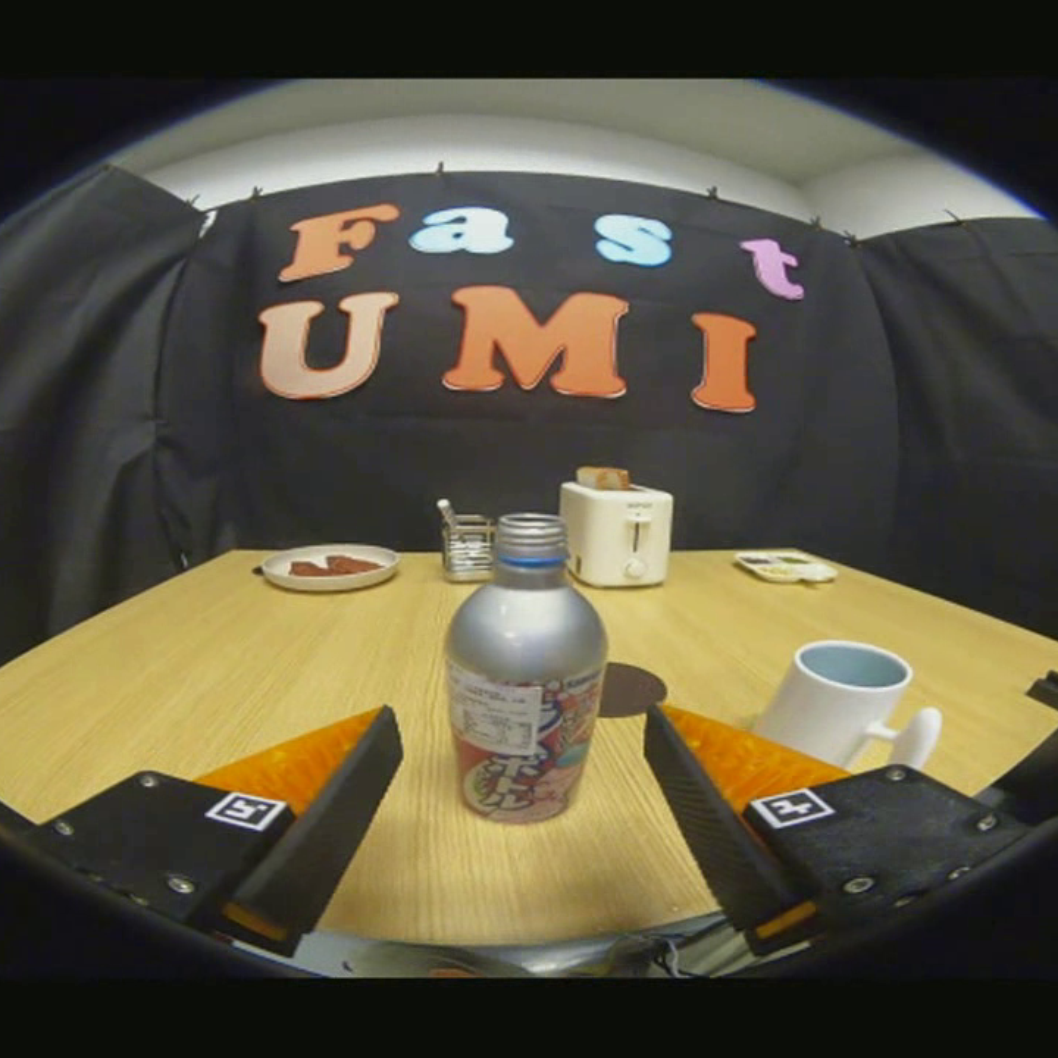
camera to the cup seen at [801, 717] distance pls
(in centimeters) Around 18.3 cm.
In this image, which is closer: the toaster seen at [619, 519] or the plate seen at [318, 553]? the toaster
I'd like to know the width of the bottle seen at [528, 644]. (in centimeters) Best guess: 5.8 cm.
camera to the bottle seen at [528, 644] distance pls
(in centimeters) Looks like 16.2 cm.
